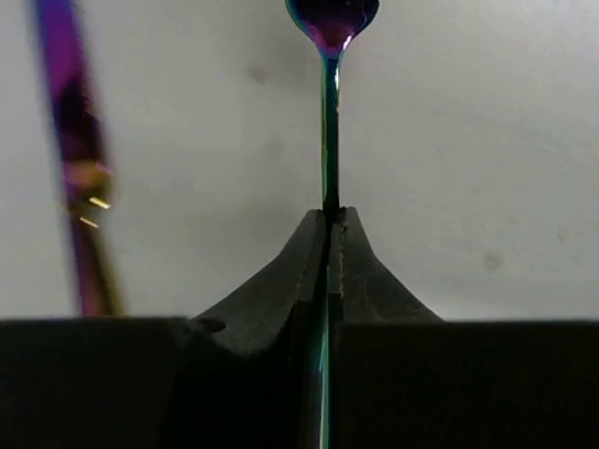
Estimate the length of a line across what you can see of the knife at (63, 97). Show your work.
Real size ≈ 1.6 cm
Edge pixels: (49, 100), (91, 94)
Size in pixels = √((91 - 49)² + (100 - 94)²) = 42 px
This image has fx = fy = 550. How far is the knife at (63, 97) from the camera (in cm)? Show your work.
Depth = focal length · real size / size in pixels = 550 · 1.6 / 42 = 21.0 cm
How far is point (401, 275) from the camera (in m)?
0.203
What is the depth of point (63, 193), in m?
0.208
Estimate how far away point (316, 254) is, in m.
0.108
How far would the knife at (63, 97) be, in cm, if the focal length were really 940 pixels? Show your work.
Depth = focal length · real size / size in pixels = 940 · 1.6 / 42 = 35.8 cm
